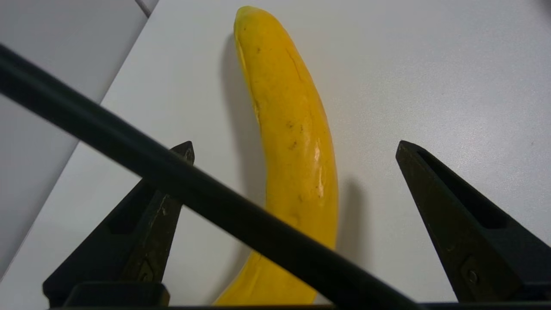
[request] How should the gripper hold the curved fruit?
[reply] Close the jaws gently around its middle so it doesn't get squashed.
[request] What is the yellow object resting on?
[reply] It is lying on a plain white surface.
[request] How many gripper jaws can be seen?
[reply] Two jaws
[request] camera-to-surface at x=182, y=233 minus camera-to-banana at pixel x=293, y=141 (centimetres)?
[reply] about 4.0 centimetres
